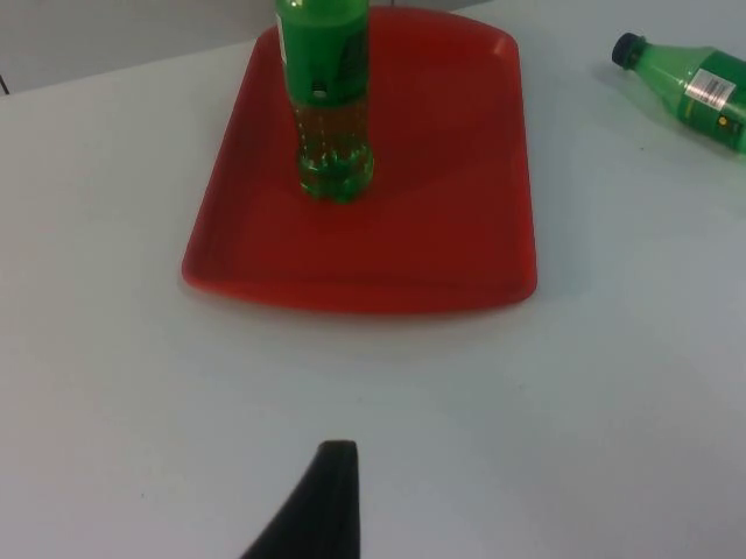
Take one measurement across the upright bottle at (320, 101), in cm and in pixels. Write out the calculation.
Real span ~ 5.5 cm
Edges: (291, 102), (368, 100)
Apparent span = sqrt((368 - 291)**2 + (102 - 100)**2) = 77 px
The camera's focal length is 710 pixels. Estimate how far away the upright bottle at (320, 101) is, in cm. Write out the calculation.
Depth = focal length * real span / apparent span = 710 * 5.5 / 77 = 50.7 cm
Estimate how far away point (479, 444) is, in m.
0.44
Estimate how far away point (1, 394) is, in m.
0.46
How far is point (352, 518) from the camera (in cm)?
9.2
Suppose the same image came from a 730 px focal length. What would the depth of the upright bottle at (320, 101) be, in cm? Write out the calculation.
Depth = focal length * real span / apparent span = 730 * 5.5 / 77 = 52.1 cm
